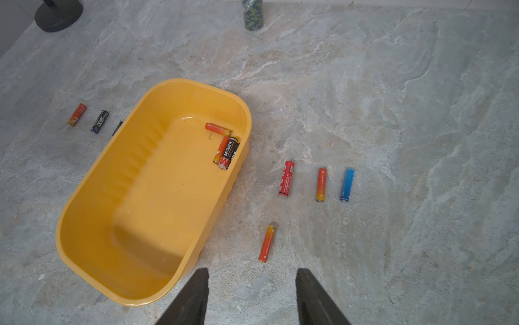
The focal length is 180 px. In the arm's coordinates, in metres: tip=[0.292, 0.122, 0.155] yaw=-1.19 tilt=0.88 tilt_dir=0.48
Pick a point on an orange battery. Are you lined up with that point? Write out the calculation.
Orange battery: pixel (271, 230)
Where the gripper would land, going straight down: (265, 265)
Offset right in the picture ≈ 0.009 m
Offset up in the picture ≈ 0.038 m
Picture right, in the arm's axes = (cos(yaw), sin(yaw)) = (cos(-1.19), sin(-1.19)) = (0.372, -0.928)
Picture up, in the arm's axes = (-sin(yaw), cos(yaw)) = (0.928, 0.372)
Move = offset right * picture right + offset up * picture up = 0.009 * (0.372, -0.928) + 0.038 * (0.928, 0.372) = (0.039, 0.006) m
Target = tip + move = (0.292, 0.122) + (0.039, 0.006) = (0.331, 0.128) m
Length of the move = sqrt(0.039^2 + 0.006^2) = 0.039 m
Lined up (within 0.02 m)? 0.039 >= 0.02, so no
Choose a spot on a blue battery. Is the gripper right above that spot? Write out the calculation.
Blue battery: pixel (348, 178)
Where the gripper would land, going straight down: (265, 265)
Offset right in the picture ≈ 0.116 m
Offset up in the picture ≈ 0.100 m
Picture right, in the arm's axes = (cos(yaw), sin(yaw)) = (cos(-1.19), sin(-1.19)) = (0.372, -0.928)
Picture up, in the arm's axes = (-sin(yaw), cos(yaw)) = (0.928, 0.372)
Move = offset right * picture right + offset up * picture up = 0.116 * (0.372, -0.928) + 0.100 * (0.928, 0.372) = (0.136, -0.070) m
Target = tip + move = (0.292, 0.122) + (0.136, -0.070) = (0.428, 0.052) m
Length of the move = sqrt(0.136^2 + (-0.070)^2) = 0.153 m
Lined up (within 0.02 m)? 0.153 >= 0.02, so no
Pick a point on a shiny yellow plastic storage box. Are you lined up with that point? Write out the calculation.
Shiny yellow plastic storage box: pixel (145, 204)
Where the gripper would land, going straight down: (265, 265)
Offset right in the picture ≈ -0.178 m
Offset up in the picture ≈ 0.075 m
Picture right, in the arm's axes = (cos(yaw), sin(yaw)) = (cos(-1.19), sin(-1.19)) = (0.372, -0.928)
Picture up, in the arm's axes = (-sin(yaw), cos(yaw)) = (0.928, 0.372)
Move = offset right * picture right + offset up * picture up = -0.178 * (0.372, -0.928) + 0.075 * (0.928, 0.372) = (0.003, 0.193) m
Target = tip + move = (0.292, 0.122) + (0.003, 0.193) = (0.295, 0.315) m
Length of the move = sqrt(0.003^2 + 0.193^2) = 0.193 m
Lined up (within 0.02 m)? 0.193 >= 0.02, so no
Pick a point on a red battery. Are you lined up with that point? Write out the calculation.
Red battery: pixel (289, 165)
Where the gripper would land, going straight down: (265, 265)
Offset right in the picture ≈ 0.037 m
Offset up in the picture ≈ 0.120 m
Picture right, in the arm's axes = (cos(yaw), sin(yaw)) = (cos(-1.19), sin(-1.19)) = (0.372, -0.928)
Picture up, in the arm's axes = (-sin(yaw), cos(yaw)) = (0.928, 0.372)
Move = offset right * picture right + offset up * picture up = 0.037 * (0.372, -0.928) + 0.120 * (0.928, 0.372) = (0.125, 0.010) m
Target = tip + move = (0.292, 0.122) + (0.125, 0.010) = (0.417, 0.132) m
Length of the move = sqrt(0.125^2 + 0.010^2) = 0.125 m
Lined up (within 0.02 m)? 0.125 >= 0.02, so no
